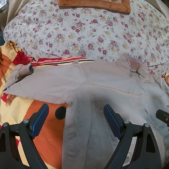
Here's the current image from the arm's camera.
(1) How far away does the ribbed cuff at pixel (25, 70) sit from the point where this was shot, in centimeters?
Solution: Roughly 24 centimetres.
(2) Is the camera closer to the floral duvet at pixel (90, 32) than to the jacket at pixel (103, 90)?
Solution: no
(3) For this photo, is the surface at (14, 102) or the surface at (35, 141) closer to the camera?
Solution: Pretty sure it's the surface at (35, 141).
(4) For this image, is the surface at (73, 32) less than 13 centimetres away from the camera?
Solution: no
(5) Taking depth into account, what's the distance between the floral duvet at pixel (90, 32) and the jacket at pixel (103, 90), in centimeters?
Solution: The distance is about 29 centimetres.
